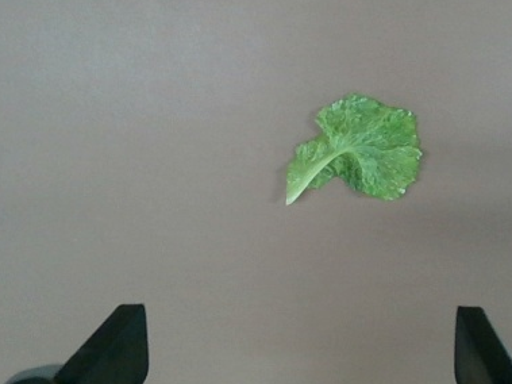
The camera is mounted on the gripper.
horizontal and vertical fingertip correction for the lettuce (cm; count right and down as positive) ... +3.6, -1.1
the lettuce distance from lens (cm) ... 60.5
